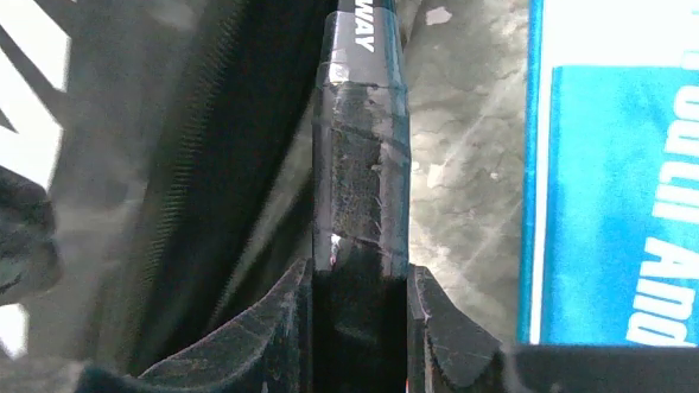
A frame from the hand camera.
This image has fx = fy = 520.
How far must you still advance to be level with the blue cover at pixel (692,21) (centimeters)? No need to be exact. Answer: Only counting the approach direction, the blue cover at pixel (692,21) is forward of the fingertip plane by 5cm.
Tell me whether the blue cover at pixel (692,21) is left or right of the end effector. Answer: With the gripper as reference, the blue cover at pixel (692,21) sits to the right.
